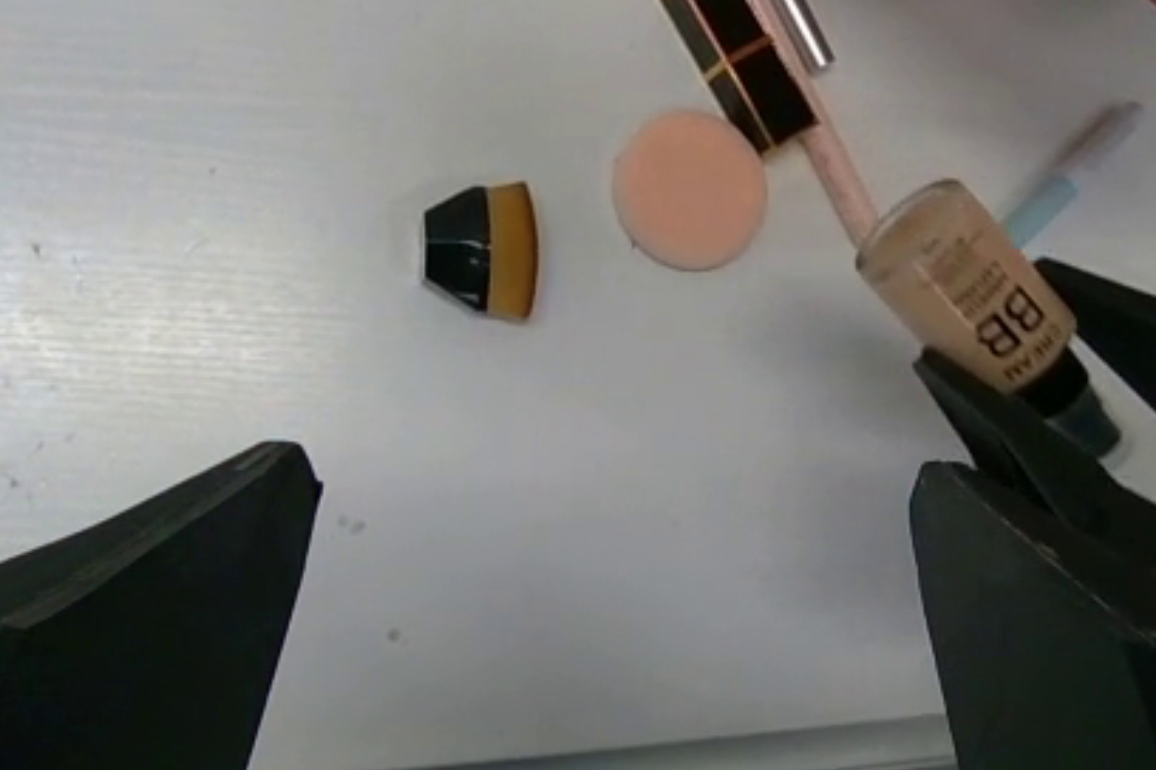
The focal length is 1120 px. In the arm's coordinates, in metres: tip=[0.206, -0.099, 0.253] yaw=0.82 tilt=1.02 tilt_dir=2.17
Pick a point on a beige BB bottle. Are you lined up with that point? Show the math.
Beige BB bottle: at (939, 256)
Spot straight below the gripper: (391, 464)
Offset right in the image ≈ 0.119 m
Offset up in the image ≈ 0.055 m
Image right, in the arm's axes = (cos(yaw), sin(yaw)) = (cos(0.82), sin(0.82)) = (0.682, 0.731)
Image up, in the arm's axes = (-sin(yaw), cos(yaw)) = (-0.731, 0.682)
Move = offset right × image right + offset up × image up = 0.119 × (0.682, 0.731) + 0.055 × (-0.731, 0.682) = (0.041, 0.124) m
New position = tip + move = (0.206, -0.099) + (0.041, 0.124) = (0.247, 0.025) m
Length of the move = √(0.041² + 0.124²) = 0.131 m
Lined up (within 0.02 m)? 0.131 ≥ 0.02, so no
